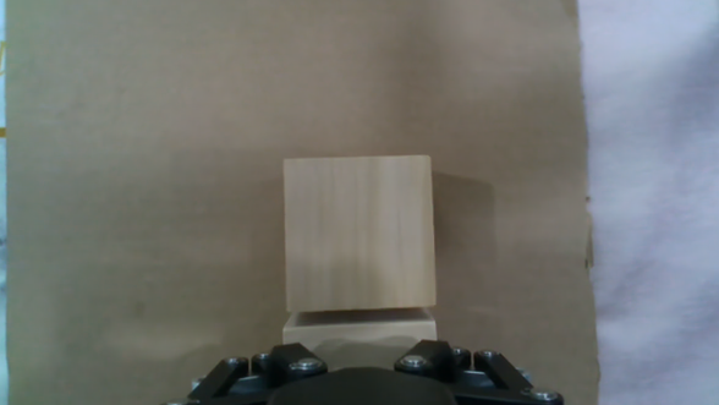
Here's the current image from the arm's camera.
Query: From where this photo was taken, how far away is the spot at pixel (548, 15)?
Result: 28.5 centimetres
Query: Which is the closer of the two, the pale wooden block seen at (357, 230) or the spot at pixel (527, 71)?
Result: the pale wooden block seen at (357, 230)
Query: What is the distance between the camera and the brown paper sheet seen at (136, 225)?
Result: 27.5 centimetres
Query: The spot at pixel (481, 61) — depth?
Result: 28.3 centimetres
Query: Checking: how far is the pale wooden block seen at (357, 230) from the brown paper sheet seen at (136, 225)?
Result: 12.2 centimetres
